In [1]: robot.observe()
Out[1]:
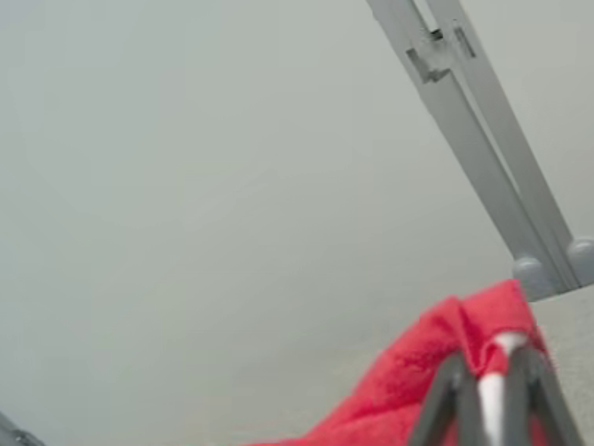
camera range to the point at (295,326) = 984 millimetres
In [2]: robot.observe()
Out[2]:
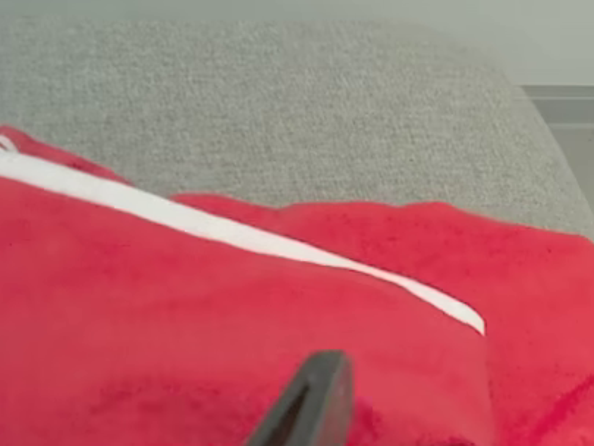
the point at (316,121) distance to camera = 304 millimetres
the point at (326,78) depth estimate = 323 millimetres
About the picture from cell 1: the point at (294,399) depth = 569 millimetres
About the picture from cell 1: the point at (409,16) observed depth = 704 millimetres
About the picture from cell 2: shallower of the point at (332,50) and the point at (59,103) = the point at (59,103)
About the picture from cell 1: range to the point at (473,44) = 693 millimetres
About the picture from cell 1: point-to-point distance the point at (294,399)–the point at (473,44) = 372 millimetres
